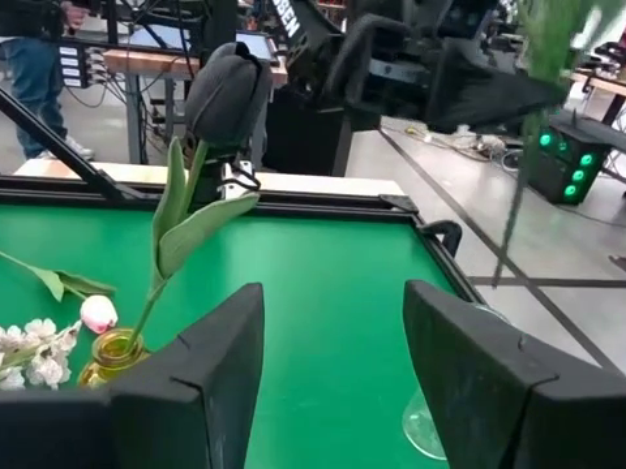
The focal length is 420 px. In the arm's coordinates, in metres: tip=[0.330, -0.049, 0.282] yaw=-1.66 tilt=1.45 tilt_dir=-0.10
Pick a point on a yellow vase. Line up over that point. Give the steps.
Yellow vase: pixel (112, 358)
Spot straight below the gripper: below the picture
Offset right in the picture ~ -0.114 m
Offset up in the picture ~ 0.135 m
Picture right, in the arm's axes = (cos(yaw), sin(yaw)) = (cos(-1.66), sin(-1.66)) = (-0.089, -0.996)
Picture up, in the arm's axes = (-sin(yaw), cos(yaw)) = (0.996, -0.089)
Move = offset right * picture right + offset up * picture up = -0.114 * (-0.089, -0.996) + 0.135 * (0.996, -0.089) = (0.145, 0.102) m
New position = tip + move = (0.330, -0.049) + (0.145, 0.102) = (0.475, 0.053) m
Length of the move = sqrt(0.145**2 + 0.102**2) = 0.177 m
Lined up before moving (within 0.02 m)? 0.177 >= 0.02, so no
